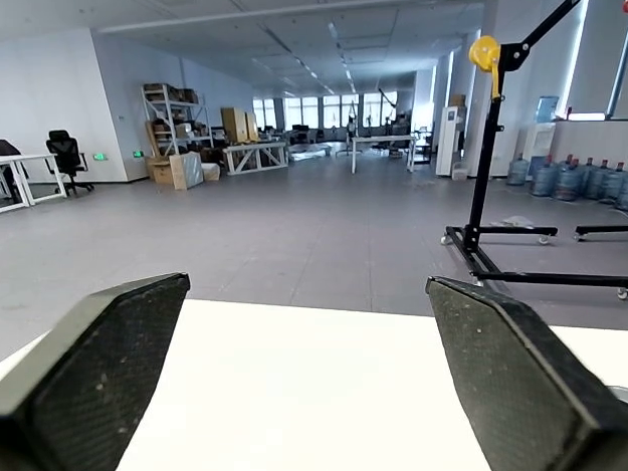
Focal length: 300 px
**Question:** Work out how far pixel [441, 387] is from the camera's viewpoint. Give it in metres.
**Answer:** I'd estimate 0.310 metres.

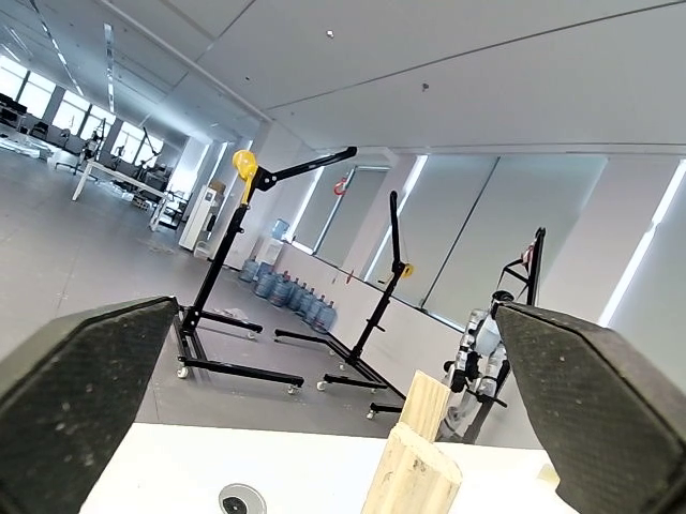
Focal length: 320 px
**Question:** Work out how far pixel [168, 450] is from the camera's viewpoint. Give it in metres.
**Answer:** I'd estimate 0.390 metres.

